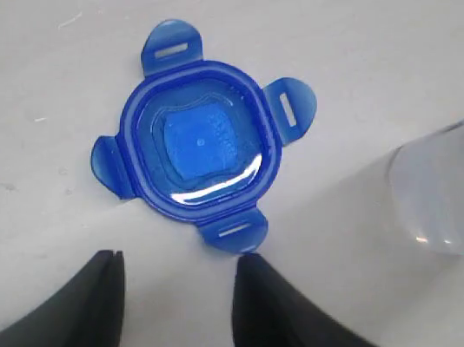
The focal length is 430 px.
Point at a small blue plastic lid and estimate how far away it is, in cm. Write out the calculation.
Location: (196, 147)
Opposite edges: (129, 98), (276, 173)
Apparent size = sqrt((276 - 129)**2 + (173 - 98)**2) = 165 px
Actual size ~ 8.8 cm
Distance = focal length * actual size / apparent size = 430 * 8.8 / 165 = 22.9 cm
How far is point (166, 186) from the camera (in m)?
0.225
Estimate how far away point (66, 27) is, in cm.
23.8
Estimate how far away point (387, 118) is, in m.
0.250
